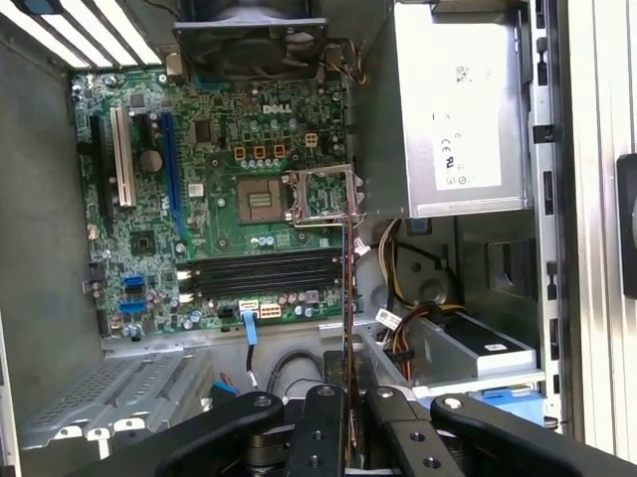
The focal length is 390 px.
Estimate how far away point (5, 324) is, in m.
0.246
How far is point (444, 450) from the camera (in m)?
0.082
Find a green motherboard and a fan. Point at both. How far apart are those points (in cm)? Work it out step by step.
Green motherboard: at (202, 211), depth ≈ 36.6 cm
Fan: at (253, 40), depth ≈ 25.1 cm
Offset across the image ≈ 12.1 cm
Depth offset = 36.6 − 25.1 = 11.5 cm
Straight-line distance = √(offset across the image² + depth offset²) = √(12.1² + 11.5²) = 16.7 cm
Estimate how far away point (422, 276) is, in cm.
40.0
